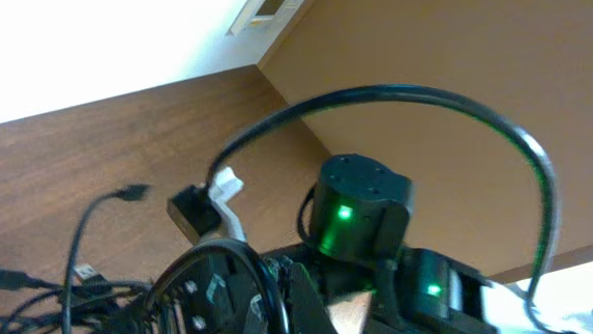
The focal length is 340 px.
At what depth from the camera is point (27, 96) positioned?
1.494 ft

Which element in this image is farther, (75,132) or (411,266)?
(75,132)

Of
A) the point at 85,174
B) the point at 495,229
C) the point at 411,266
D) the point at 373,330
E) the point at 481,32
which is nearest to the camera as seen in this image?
the point at 373,330

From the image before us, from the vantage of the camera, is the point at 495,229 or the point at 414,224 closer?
the point at 495,229

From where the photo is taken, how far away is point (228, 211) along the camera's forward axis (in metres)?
0.267

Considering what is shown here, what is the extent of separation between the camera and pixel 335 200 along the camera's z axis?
231 mm

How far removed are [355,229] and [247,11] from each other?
571 mm

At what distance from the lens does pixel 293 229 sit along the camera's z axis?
27.65 inches

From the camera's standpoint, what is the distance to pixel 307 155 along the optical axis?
88.1 centimetres

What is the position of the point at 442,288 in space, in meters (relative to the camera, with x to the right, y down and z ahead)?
(0.110, 0.091, 0.255)

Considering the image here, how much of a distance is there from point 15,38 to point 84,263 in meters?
0.282

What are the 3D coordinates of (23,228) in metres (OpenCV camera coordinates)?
(-0.341, 0.077, 0.410)

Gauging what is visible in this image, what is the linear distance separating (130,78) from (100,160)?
0.166 meters

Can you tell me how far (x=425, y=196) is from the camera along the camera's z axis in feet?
2.813

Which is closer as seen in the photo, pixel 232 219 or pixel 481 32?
pixel 232 219

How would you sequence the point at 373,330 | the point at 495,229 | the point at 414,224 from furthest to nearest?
the point at 414,224
the point at 495,229
the point at 373,330

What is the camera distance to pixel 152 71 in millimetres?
621

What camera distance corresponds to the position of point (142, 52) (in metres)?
0.552

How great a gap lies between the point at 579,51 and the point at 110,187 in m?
0.846

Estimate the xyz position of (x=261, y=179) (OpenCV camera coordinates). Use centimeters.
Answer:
(-7.6, 2.8, 72.2)

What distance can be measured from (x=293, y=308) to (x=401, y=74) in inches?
31.17

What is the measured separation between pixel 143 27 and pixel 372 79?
525 millimetres

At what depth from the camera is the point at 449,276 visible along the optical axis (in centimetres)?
26.6
